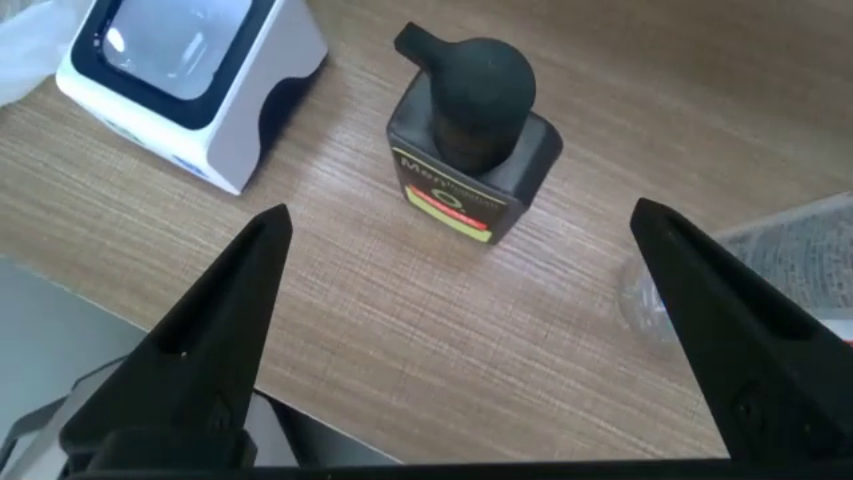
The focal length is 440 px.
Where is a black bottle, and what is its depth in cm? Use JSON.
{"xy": [475, 147], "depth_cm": 13.9}
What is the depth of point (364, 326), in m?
0.249
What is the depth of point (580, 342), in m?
0.243
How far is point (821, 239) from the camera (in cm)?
11.6
